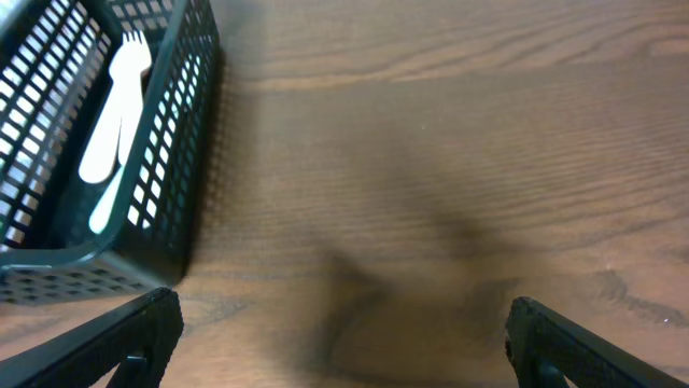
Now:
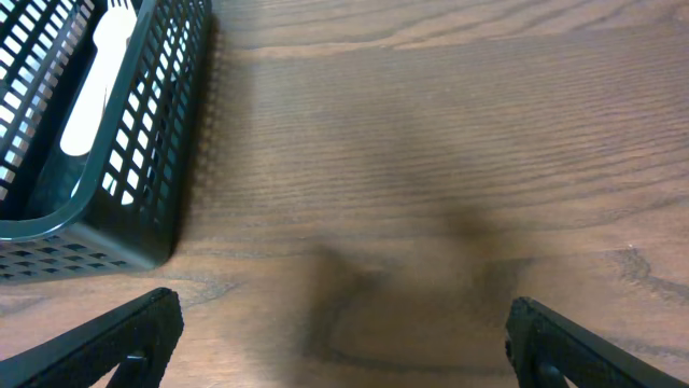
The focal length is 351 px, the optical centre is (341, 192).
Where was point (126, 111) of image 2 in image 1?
[147, 147]
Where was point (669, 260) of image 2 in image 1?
[643, 280]
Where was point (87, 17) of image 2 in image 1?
[104, 52]
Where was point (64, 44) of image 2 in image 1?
[83, 78]
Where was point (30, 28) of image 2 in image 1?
[54, 65]
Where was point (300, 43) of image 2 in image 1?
[303, 76]
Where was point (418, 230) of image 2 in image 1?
[413, 252]
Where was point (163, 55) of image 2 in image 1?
[177, 92]
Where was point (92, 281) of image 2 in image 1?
[108, 302]
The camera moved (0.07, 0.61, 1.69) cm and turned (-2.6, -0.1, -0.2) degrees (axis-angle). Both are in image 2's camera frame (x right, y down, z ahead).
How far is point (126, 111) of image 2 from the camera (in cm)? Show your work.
Same point in image 1: (147, 147)
Lens distortion: small
Corrected for the turn = (147, 147) rotated by (2.6, 0.1, 0.2) degrees = (147, 130)
Parallax in x = 147 − 126 = 21 px
Pixels from centre = 147 − 341 = -194 px
Depth = (focal length × move right − pixels from centre × move ahead) ÷ parallax = (351 × 0.07 − (-194) × 1.69) ÷ 21 = (24.57 − (-327.86)) ÷ 21 = 352.43 ÷ 21 = 16.8 cm
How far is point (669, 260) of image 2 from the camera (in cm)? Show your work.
Same point in image 1: (643, 280)
Lens distortion: small
Corrected for the turn = (643, 280) rotated by (2.6, 0.1, 0.2) degrees = (641, 264)
Parallax in x = 641 − 669 = -28 px
Pixels from centre = 641 − 341 = 300 px
Depth = (focal length × move right − pixels from centre × move ahead) ÷ parallax = (351 × 0.07 − 300 × 1.69) ÷ (-28) = (24.57 − 507) ÷ (-28) = -482.43 ÷ (-28) = 17.2 cm
